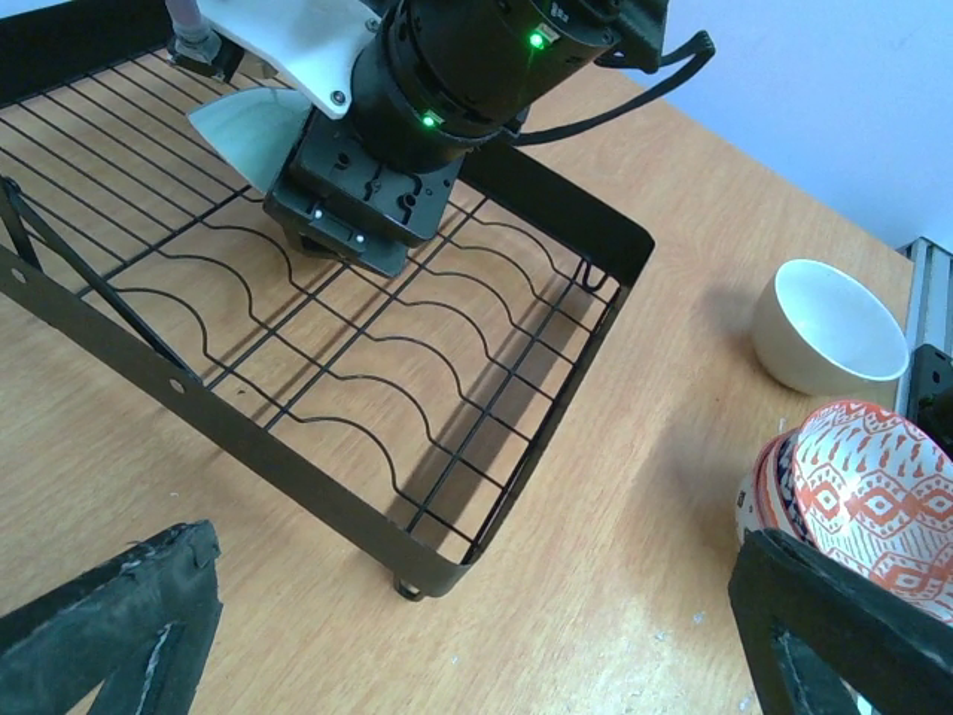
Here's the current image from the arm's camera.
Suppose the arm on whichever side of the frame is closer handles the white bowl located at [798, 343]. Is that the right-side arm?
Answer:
yes
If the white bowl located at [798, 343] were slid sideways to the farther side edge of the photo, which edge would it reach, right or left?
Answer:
left
